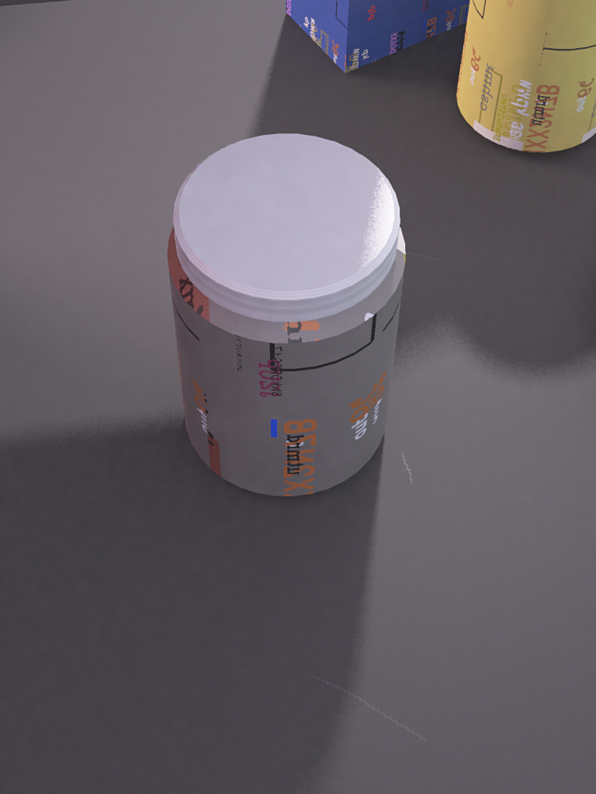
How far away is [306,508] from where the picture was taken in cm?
49.7

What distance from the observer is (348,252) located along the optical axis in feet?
1.347

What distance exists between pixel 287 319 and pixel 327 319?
14 millimetres

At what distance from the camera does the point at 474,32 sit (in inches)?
22.73

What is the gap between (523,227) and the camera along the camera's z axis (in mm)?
583

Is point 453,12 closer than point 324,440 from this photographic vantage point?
No

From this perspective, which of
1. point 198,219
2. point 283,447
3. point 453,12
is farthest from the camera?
point 453,12

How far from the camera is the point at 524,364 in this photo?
1.766 feet

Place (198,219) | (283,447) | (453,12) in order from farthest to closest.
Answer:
(453,12) > (283,447) > (198,219)

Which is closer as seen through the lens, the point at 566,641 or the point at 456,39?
the point at 566,641

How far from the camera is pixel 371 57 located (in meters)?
0.644

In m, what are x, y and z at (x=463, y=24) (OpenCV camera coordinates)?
(0.086, -0.194, 0.666)

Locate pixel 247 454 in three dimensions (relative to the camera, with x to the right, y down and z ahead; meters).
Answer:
(-0.019, 0.021, 0.474)

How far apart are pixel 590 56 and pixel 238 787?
342 mm

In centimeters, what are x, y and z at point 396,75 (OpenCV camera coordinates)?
(5.0, -16.1, 64.2)

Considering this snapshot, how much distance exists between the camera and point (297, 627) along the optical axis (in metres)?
0.468

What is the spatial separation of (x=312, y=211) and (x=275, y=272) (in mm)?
29

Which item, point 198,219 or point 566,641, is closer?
point 198,219

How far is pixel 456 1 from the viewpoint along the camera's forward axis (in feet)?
2.129

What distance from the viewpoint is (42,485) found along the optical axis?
502 mm

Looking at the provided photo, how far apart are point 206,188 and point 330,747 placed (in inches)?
7.69

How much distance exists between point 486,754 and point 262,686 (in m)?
0.081

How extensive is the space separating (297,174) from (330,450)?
104mm
